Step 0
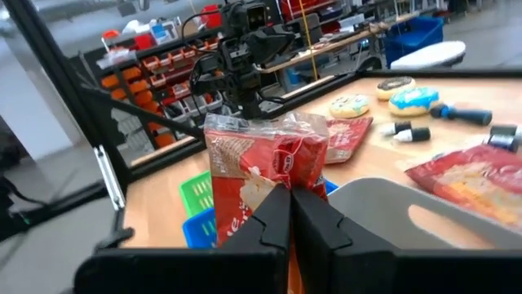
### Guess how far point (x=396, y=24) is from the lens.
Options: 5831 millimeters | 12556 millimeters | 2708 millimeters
2708 millimeters

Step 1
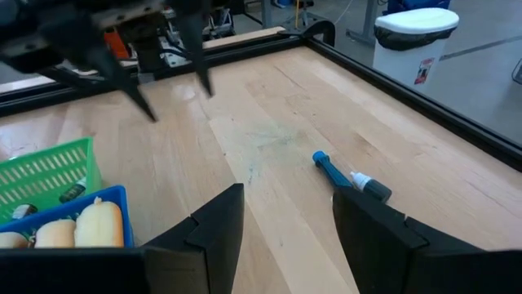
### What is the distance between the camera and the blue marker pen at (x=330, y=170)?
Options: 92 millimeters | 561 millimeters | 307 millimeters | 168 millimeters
307 millimeters

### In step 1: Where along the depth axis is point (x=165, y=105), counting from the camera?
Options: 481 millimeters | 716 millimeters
481 millimeters

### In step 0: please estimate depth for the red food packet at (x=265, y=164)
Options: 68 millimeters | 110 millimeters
110 millimeters

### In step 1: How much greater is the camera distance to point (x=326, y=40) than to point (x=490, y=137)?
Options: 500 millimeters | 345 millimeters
345 millimeters

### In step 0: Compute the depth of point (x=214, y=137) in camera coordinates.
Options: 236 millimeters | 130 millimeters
130 millimeters

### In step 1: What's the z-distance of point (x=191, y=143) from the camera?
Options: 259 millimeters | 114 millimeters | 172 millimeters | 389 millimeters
389 millimeters

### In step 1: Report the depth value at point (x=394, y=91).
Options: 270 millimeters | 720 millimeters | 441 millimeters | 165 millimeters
441 millimeters

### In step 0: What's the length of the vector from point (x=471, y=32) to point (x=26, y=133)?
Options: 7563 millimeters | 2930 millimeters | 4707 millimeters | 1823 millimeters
7563 millimeters

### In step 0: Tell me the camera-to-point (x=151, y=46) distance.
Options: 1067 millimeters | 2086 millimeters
2086 millimeters

